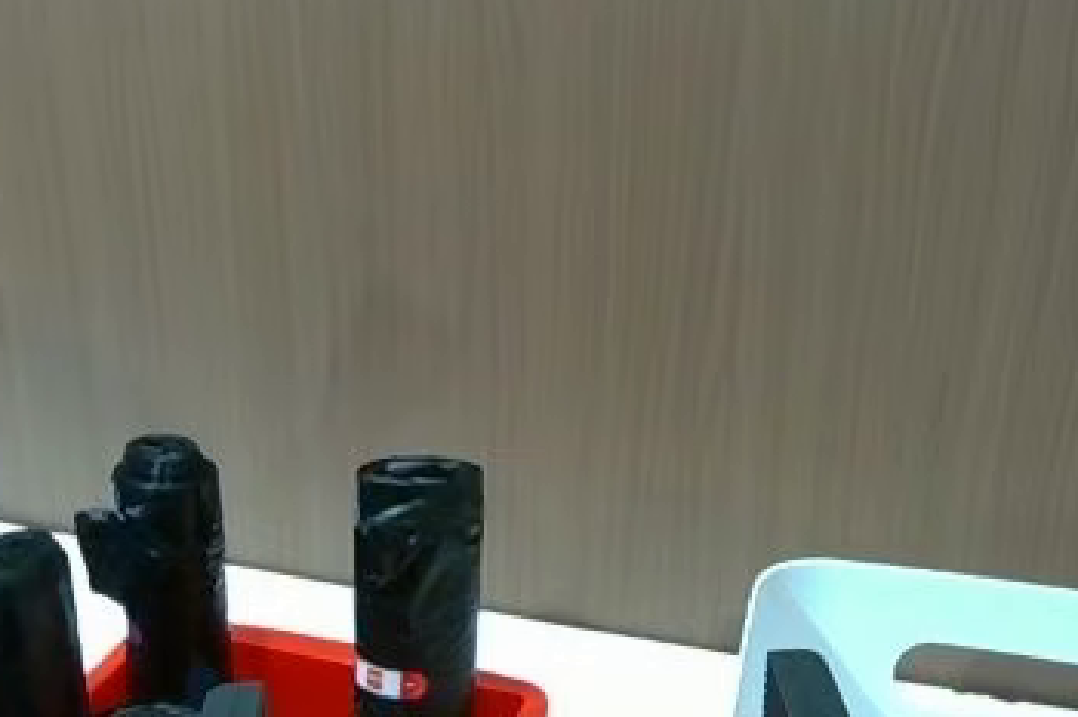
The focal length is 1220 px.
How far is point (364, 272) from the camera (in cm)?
61.1
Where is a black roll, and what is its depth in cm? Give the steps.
Pixel: (417, 536)
Endpoints: (358, 676), (472, 676)
Apparent span = 472 - 358 = 114 px
Actual span ≈ 4.1 cm
Distance from the camera = focal length · actual span / apparent span = 1220 · 4.1 / 114 = 43.9 cm
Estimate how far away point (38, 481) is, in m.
0.714
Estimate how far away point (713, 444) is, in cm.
58.1
